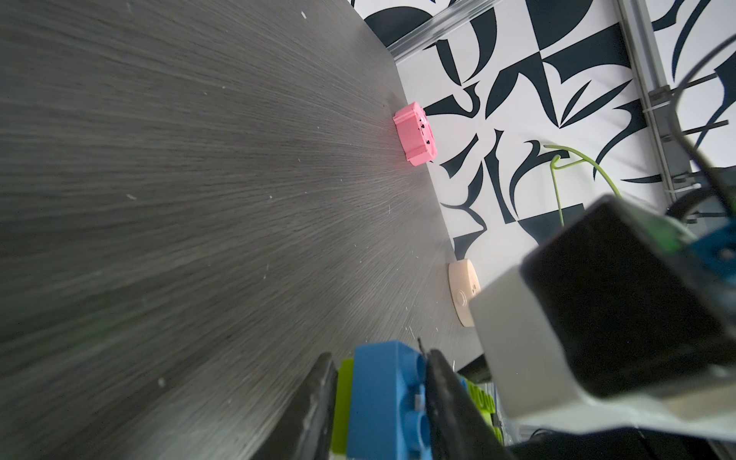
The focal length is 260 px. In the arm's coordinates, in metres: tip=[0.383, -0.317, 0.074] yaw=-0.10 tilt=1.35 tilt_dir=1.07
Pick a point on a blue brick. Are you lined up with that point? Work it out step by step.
Blue brick: at (382, 414)
Going straight down, the gripper lands at: (263, 379)
Error right in the image ≈ -0.015 m (measured parallel to the ground, though from here the point appears right of the landing spot)
Error up in the image ≈ -0.015 m
Image right, in the arm's axes = (cos(yaw), sin(yaw)) = (cos(-0.10), sin(-0.10)) = (0.995, -0.100)
Image up, in the arm's axes = (-sin(yaw), cos(yaw)) = (0.100, 0.995)
Move = error right × image right + error up × image up = -0.015 × (0.995, -0.100) + (-0.015) × (0.100, 0.995) = (-0.016, -0.013) m
Goal = tip + move = (0.383, -0.317) + (-0.016, -0.013) = (0.367, -0.330) m
Distance to move = √((-0.016)² + (-0.013)²) = 0.021 m
Lined up (within 0.02 m)? 0.021 ≥ 0.02, so no
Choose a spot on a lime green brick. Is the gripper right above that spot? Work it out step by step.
Lime green brick: at (342, 406)
Going straight down, the gripper lands at: (263, 379)
Error right in the image ≈ -0.012 m (measured parallel to the ground, though from here the point appears right of the landing spot)
Error up in the image ≈ -0.012 m
Image right, in the arm's axes = (cos(yaw), sin(yaw)) = (cos(-0.10), sin(-0.10)) = (0.995, -0.100)
Image up, in the arm's axes = (-sin(yaw), cos(yaw)) = (0.100, 0.995)
Move = error right × image right + error up × image up = -0.012 × (0.995, -0.100) + (-0.012) × (0.100, 0.995) = (-0.013, -0.011) m
Goal = tip + move = (0.383, -0.317) + (-0.013, -0.011) = (0.370, -0.328) m
Distance to move = √((-0.013)² + (-0.011)²) = 0.017 m
Lined up (within 0.02 m)? 0.017 < 0.02, so yes
